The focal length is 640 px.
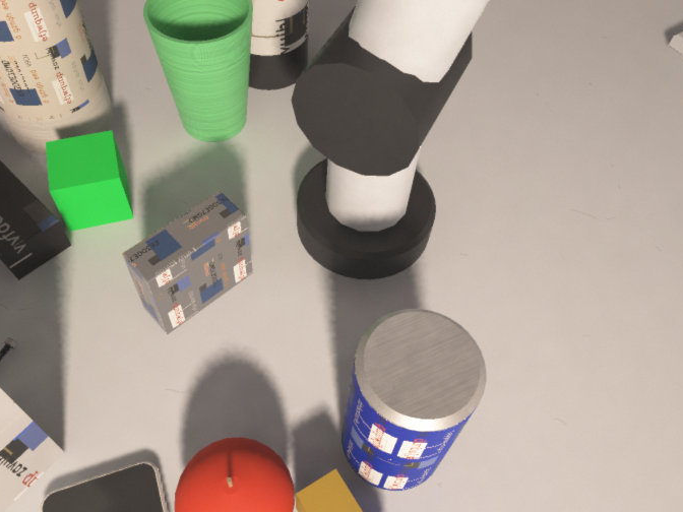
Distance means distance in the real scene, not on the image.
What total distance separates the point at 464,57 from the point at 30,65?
31.1 centimetres

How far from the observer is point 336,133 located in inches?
15.00

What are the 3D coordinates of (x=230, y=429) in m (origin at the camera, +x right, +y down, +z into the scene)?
(-0.073, 0.114, 0.418)

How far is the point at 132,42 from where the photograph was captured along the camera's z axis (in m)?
0.625

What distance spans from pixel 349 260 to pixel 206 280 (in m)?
0.102

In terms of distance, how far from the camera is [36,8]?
1.427 ft

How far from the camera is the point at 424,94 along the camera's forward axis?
0.352m

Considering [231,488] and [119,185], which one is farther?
[119,185]

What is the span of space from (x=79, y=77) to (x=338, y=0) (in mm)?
302

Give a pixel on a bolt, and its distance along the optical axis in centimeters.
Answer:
[0, 355], 43.1 centimeters

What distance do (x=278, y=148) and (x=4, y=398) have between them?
1.023ft

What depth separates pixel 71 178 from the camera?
463 millimetres

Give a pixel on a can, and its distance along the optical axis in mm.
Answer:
(410, 396), 309 mm

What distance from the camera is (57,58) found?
47.1cm

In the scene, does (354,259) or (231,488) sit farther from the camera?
(354,259)

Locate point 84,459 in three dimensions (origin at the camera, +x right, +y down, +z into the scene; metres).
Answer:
(-0.163, 0.129, 0.402)

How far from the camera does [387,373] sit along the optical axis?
315 millimetres

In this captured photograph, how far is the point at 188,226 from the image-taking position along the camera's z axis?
16.45 inches
